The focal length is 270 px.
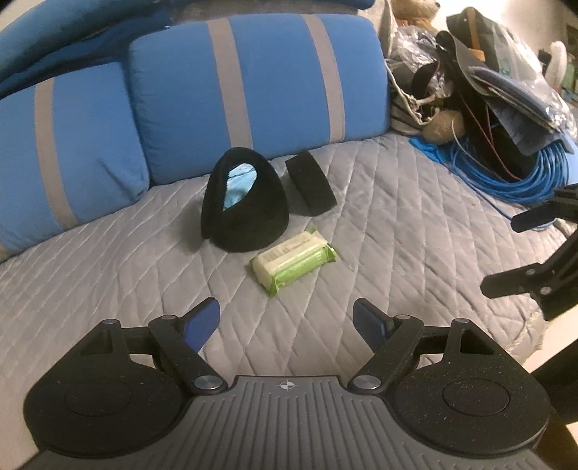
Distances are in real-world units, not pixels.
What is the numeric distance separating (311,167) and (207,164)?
0.223m

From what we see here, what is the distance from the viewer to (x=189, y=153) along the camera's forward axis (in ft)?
1.564

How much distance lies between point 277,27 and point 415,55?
0.371 metres

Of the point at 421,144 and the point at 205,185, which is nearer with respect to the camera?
the point at 205,185

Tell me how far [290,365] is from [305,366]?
1.4 cm

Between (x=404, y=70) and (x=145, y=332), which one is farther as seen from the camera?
(x=404, y=70)

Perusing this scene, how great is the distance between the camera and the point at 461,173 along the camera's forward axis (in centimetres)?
48.7

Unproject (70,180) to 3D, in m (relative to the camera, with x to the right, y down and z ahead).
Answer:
(-0.403, -0.114, 0.370)

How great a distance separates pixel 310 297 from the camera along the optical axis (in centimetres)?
30.0

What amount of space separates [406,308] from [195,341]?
24.4 cm

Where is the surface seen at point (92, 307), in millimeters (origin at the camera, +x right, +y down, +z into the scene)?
(-265, 90, 288)

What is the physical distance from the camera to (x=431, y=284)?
0.294m

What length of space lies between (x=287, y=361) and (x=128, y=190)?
422 mm

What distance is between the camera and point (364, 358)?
238 millimetres

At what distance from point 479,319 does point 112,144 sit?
0.636 metres

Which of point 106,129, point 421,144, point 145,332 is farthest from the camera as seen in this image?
point 421,144

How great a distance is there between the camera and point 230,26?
40.3 cm

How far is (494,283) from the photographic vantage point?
145 millimetres

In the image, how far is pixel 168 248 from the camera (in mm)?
369

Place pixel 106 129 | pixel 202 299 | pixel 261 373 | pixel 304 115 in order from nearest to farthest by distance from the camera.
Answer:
1. pixel 261 373
2. pixel 202 299
3. pixel 106 129
4. pixel 304 115

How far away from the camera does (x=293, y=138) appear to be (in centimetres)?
53.5

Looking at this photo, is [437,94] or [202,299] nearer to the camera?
[202,299]

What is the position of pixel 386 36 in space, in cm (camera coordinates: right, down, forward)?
(30.4, -62.3, 59.9)
